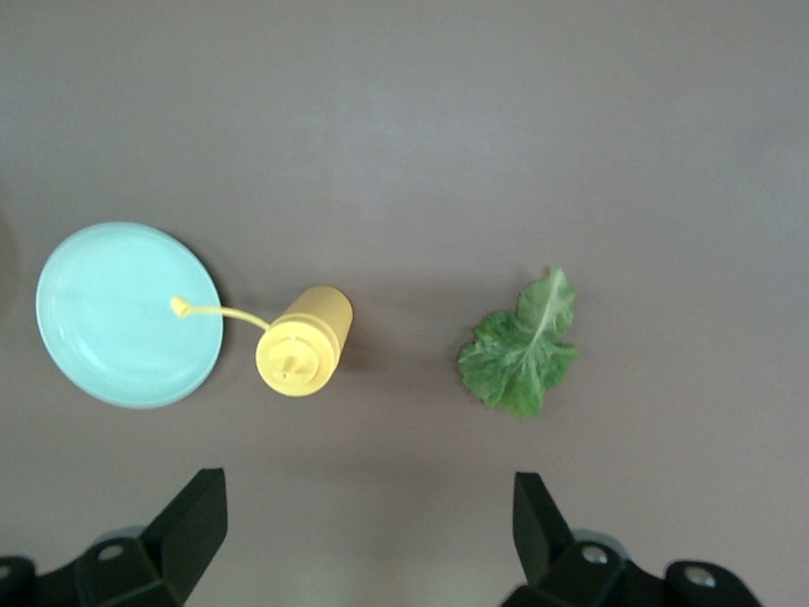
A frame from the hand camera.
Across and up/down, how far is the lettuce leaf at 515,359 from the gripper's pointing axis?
You'd move 130 millimetres right and 41 millimetres down.

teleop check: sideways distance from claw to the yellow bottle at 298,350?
Something like 70 millimetres left.

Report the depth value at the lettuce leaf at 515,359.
Roughly 529 millimetres from the viewpoint.

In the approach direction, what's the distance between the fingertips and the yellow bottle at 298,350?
About 213 millimetres along the axis.

